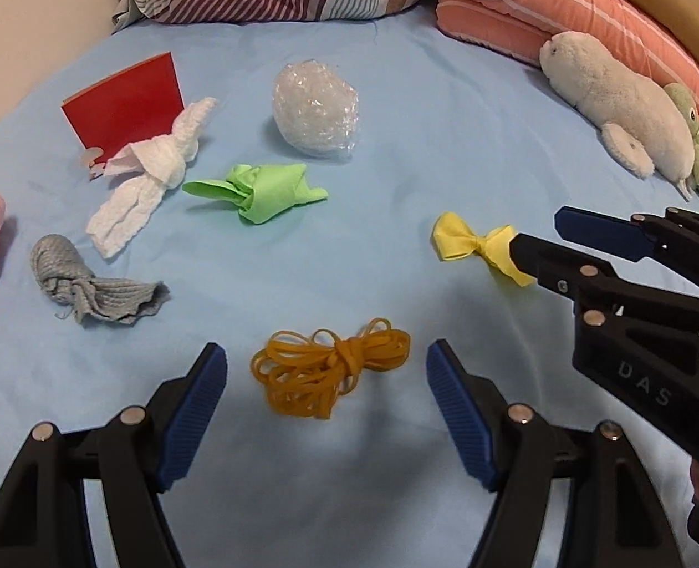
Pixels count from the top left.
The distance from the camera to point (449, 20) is 15.2 inches.
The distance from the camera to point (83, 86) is 11.7 inches.
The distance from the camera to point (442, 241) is 7.9 inches.
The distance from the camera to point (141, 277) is 7.0 inches.
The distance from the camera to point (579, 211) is 5.5 inches.
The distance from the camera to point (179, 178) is 8.2 inches.
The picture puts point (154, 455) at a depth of 2.5 inches.
